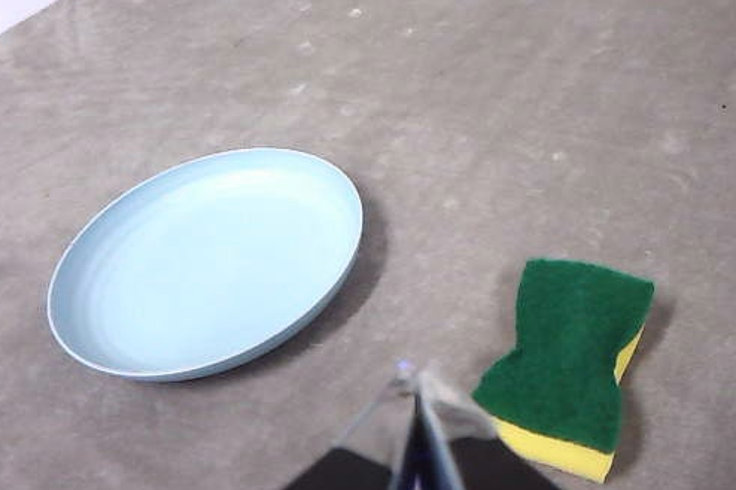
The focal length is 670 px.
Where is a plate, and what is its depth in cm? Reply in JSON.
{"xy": [222, 252], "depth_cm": 45.3}
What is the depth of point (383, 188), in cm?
48.3
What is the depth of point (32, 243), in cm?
50.5
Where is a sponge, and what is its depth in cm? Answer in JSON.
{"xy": [550, 393], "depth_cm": 30.4}
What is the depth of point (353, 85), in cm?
59.1
